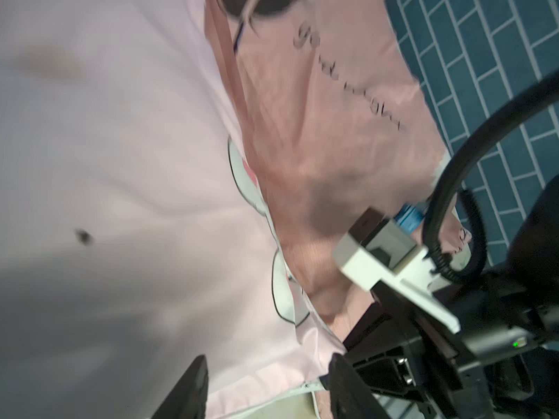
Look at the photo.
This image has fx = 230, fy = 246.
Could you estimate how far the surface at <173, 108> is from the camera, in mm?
124 mm
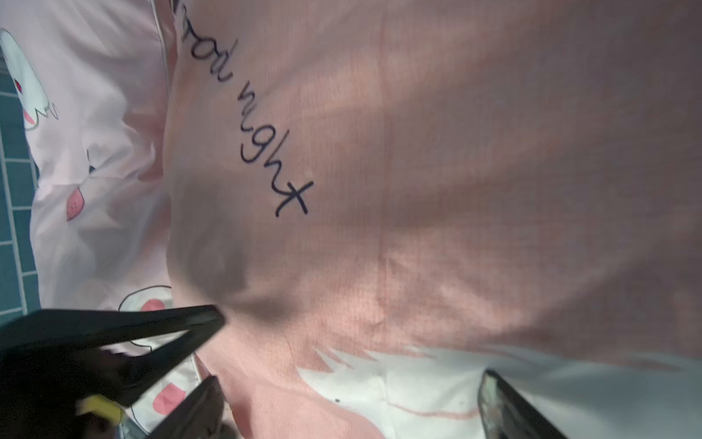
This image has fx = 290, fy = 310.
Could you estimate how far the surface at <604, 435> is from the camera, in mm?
95 mm
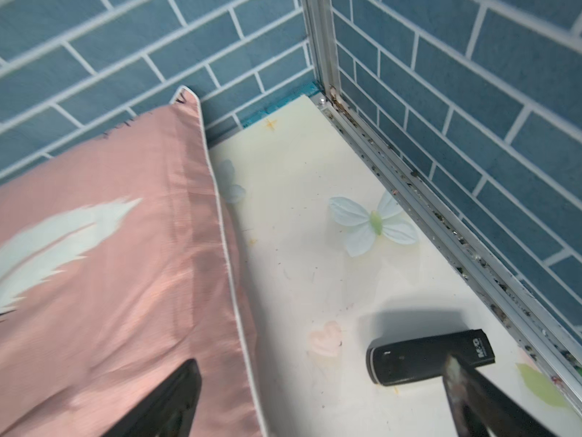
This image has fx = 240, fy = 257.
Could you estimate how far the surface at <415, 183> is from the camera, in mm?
355 mm
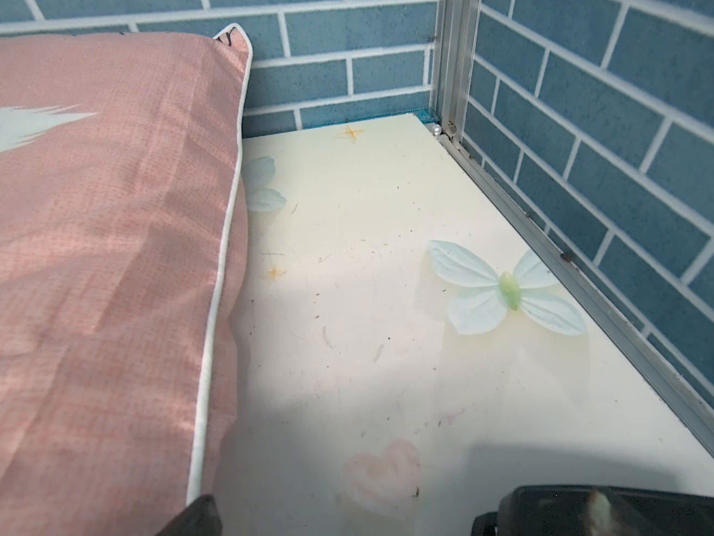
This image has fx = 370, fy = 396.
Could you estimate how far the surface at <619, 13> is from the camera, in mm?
240 mm
